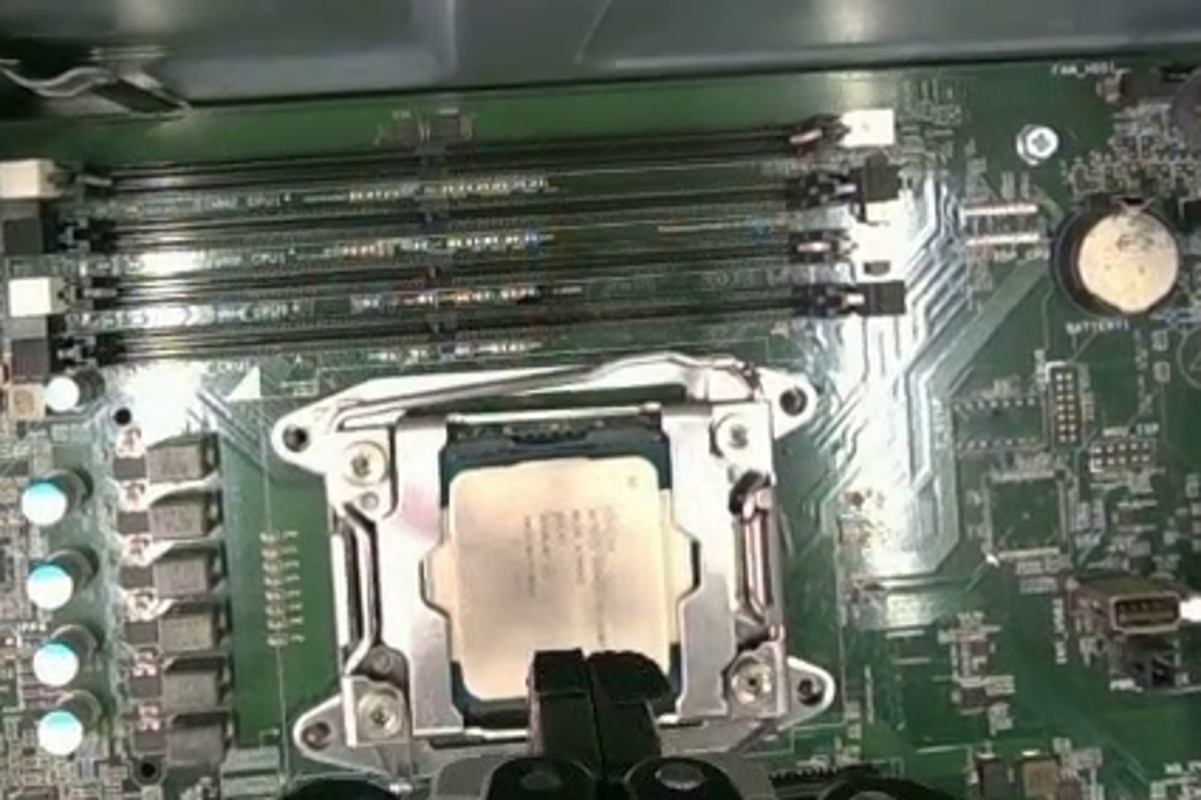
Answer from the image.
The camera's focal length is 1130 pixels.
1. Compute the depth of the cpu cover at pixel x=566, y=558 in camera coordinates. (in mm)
Roughly 204 millimetres.
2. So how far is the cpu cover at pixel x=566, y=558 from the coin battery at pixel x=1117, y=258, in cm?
Looks like 11.9 centimetres.
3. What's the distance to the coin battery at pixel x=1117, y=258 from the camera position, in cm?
The coin battery at pixel x=1117, y=258 sits about 21.3 centimetres away.
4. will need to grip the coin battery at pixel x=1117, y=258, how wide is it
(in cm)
Best guess: 2.4 centimetres.
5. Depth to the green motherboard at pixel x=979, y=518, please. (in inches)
Depth: 8.6 inches.
